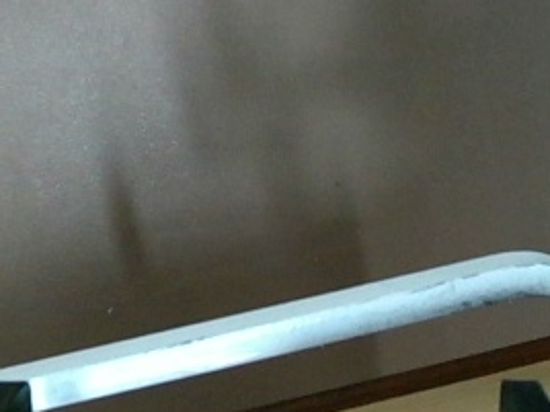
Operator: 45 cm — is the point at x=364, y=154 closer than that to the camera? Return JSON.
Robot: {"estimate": true}
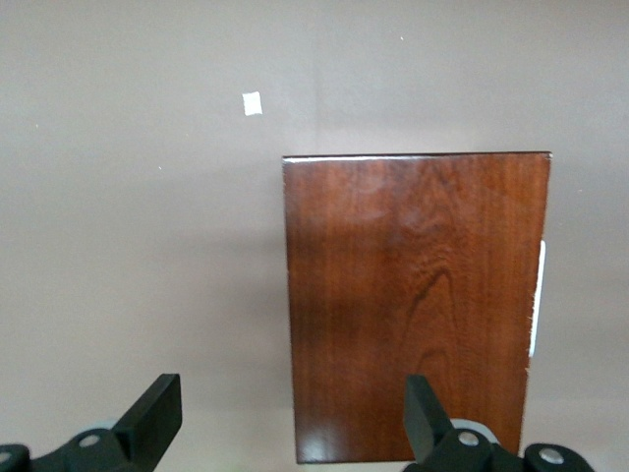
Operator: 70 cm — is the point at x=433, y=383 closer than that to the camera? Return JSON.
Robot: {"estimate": true}
